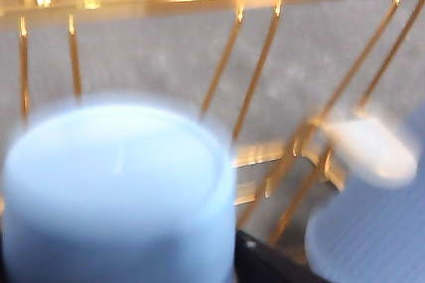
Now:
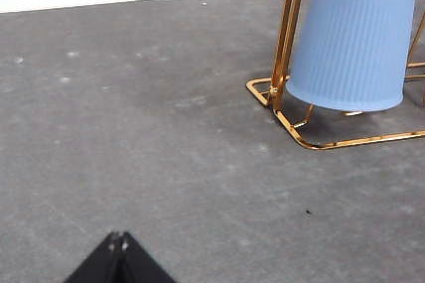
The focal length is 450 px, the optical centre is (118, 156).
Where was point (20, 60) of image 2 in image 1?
out of view
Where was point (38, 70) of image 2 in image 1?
out of view
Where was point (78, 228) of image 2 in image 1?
out of view
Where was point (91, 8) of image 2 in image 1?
out of view
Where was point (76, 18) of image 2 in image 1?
out of view
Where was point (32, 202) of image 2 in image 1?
out of view
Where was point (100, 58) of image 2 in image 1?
out of view
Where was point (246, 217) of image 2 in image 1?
out of view
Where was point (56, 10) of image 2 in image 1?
out of view
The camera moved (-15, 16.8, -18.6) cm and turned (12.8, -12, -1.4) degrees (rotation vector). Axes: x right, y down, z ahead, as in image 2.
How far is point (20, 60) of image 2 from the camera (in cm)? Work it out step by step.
Match in image 1: out of view, so can't triangulate
Depth ≈ 54.3 cm
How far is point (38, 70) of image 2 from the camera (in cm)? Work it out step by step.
Match in image 1: out of view, so can't triangulate
Depth ≈ 51.6 cm
